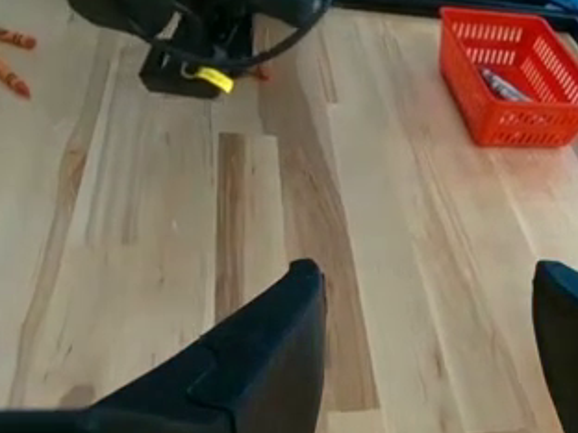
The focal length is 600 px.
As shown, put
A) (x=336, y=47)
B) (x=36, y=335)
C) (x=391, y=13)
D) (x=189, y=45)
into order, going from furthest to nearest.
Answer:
(x=391, y=13), (x=336, y=47), (x=189, y=45), (x=36, y=335)

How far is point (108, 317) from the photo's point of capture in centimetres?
35.3

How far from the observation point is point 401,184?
0.455 meters

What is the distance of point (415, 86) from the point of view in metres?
0.551

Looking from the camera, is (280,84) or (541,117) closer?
(541,117)

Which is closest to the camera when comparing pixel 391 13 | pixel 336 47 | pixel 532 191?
pixel 532 191

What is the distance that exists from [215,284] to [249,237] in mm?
43

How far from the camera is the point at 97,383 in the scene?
326mm

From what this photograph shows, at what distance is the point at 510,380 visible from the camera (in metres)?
0.346

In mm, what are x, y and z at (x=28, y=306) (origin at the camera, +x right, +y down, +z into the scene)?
(-139, 48, 354)

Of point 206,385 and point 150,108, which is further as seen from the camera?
point 150,108

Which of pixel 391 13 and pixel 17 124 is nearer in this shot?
pixel 17 124

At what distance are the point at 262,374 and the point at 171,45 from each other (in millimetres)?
393

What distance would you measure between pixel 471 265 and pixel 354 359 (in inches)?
4.55

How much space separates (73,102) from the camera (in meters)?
0.477

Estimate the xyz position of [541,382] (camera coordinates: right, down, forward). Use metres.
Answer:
(0.152, 0.100, 0.347)

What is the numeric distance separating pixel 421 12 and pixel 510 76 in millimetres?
136

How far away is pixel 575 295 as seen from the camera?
0.277 ft

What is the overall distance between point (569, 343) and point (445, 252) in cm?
33.3

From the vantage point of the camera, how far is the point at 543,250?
0.421m

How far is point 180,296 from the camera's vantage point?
36.7 centimetres

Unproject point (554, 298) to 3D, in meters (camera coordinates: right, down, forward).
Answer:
(0.042, 0.013, 0.090)

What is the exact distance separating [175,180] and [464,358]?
227 mm
